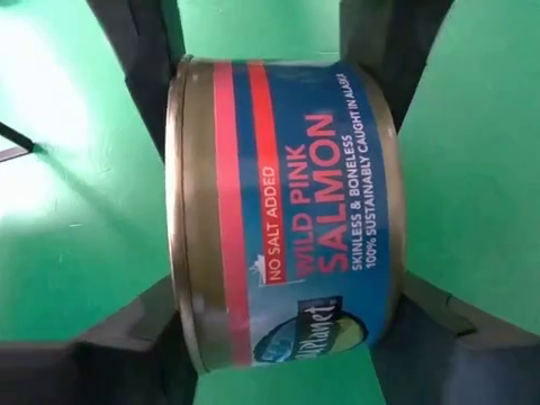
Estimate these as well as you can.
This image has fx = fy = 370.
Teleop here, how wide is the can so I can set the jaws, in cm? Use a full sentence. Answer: To grasp the can, the gripper must open about 4.3 centimetres.
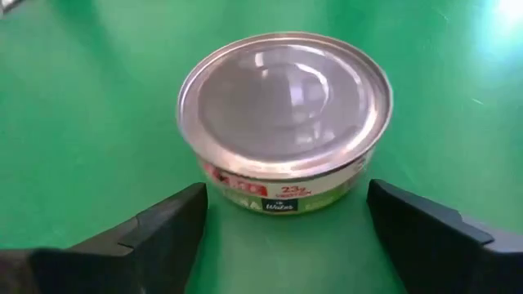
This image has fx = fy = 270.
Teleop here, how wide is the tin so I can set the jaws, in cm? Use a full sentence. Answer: To grasp the tin, the gripper must open about 8.0 centimetres.
